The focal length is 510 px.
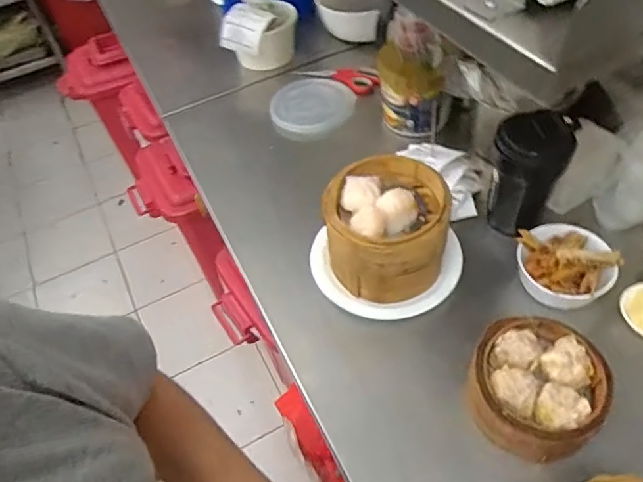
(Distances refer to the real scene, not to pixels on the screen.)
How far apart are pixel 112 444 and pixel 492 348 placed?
401 mm

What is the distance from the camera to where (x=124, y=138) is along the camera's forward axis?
1.49 meters

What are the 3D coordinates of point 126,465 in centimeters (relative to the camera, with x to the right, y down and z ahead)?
(-8.9, 10.3, 23.4)

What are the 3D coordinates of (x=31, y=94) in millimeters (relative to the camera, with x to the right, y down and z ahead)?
(-1322, -666, 2336)

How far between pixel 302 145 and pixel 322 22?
33.1 centimetres

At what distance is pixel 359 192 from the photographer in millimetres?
588

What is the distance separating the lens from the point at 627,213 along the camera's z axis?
2.183 feet

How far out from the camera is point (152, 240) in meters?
1.86

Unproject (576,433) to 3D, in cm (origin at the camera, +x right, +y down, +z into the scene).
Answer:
(23.1, 17.5, 46.4)

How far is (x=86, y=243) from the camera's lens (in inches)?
77.41

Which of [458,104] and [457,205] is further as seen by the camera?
[458,104]

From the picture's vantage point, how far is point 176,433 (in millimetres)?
397

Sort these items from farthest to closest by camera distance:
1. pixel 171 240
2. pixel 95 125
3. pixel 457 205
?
pixel 95 125 → pixel 171 240 → pixel 457 205

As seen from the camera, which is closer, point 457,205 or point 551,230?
point 551,230

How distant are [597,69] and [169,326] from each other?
148.3cm

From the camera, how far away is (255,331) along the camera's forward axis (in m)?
1.01

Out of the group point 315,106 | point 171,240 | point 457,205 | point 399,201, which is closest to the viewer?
point 399,201

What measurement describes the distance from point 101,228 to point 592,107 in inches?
67.92

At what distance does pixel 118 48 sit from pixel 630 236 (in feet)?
4.65

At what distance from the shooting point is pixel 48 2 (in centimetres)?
232.6

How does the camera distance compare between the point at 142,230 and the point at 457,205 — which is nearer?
the point at 457,205

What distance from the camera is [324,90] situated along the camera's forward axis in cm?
90.4

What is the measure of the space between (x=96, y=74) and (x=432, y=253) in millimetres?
1432
